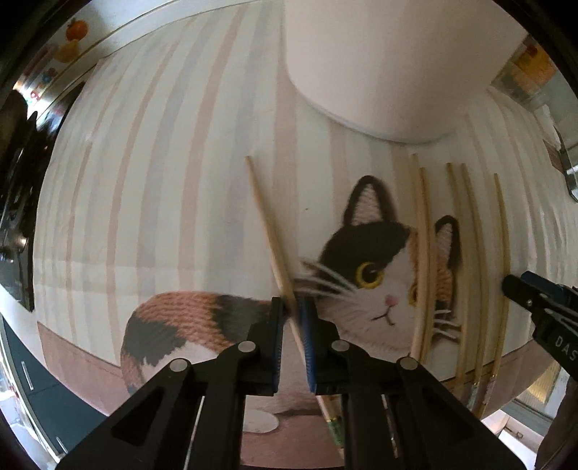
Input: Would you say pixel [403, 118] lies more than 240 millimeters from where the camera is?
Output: no
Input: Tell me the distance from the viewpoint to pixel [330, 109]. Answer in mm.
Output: 122 millimeters
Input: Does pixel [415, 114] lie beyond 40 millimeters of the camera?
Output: yes
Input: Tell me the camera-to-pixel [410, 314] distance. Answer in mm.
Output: 120 millimeters
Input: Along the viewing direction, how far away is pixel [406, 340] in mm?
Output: 118 millimeters
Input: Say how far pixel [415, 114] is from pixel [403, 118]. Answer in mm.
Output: 8 millimeters
